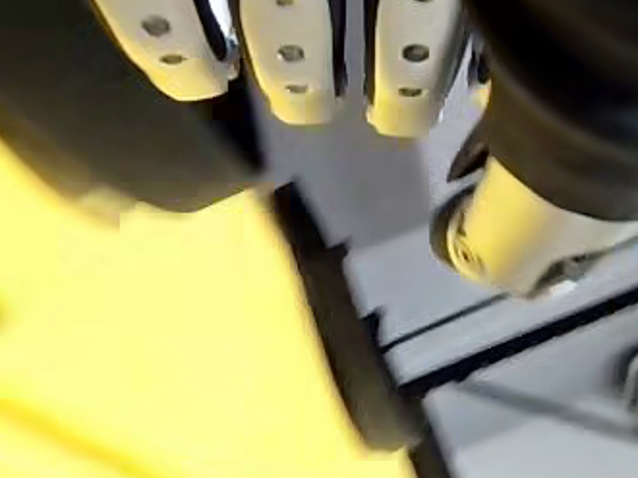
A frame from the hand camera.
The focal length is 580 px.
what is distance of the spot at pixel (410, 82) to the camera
10.6 cm

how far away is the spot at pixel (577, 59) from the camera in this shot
6.8 cm

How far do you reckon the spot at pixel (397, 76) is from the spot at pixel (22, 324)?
8.8 cm

